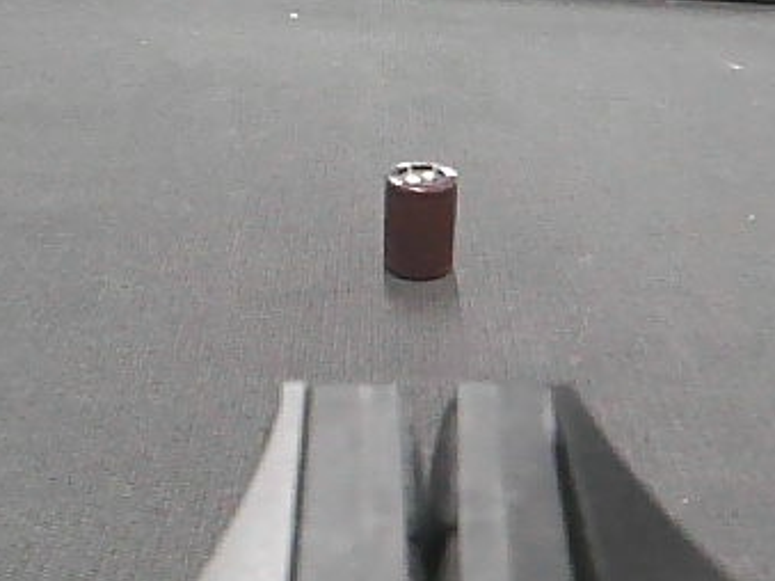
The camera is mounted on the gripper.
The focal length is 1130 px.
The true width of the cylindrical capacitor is 2.9 cm.
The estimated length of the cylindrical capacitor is 4.8 cm.
